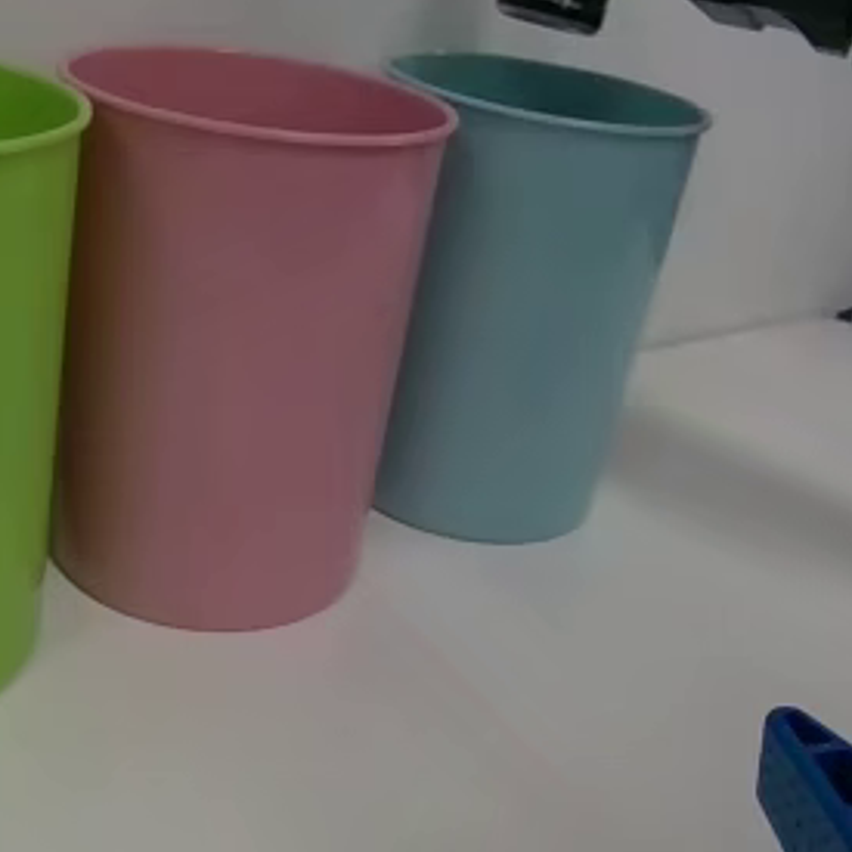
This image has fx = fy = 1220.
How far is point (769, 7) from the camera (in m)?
0.449
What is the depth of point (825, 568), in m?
0.623
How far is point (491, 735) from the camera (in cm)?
46.8
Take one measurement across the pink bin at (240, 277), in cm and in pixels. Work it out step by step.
Real span ≈ 26.0 cm
Edges: (244, 626), (263, 56)
Apparent span = √((263 - 244)² + (626 - 56)²) = 570 px
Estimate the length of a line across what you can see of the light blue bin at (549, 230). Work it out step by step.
Real span ≈ 24.6 cm
Edges: (533, 536), (551, 65)
Apparent span = √((551 - 533)² + (536 - 65)²) = 471 px
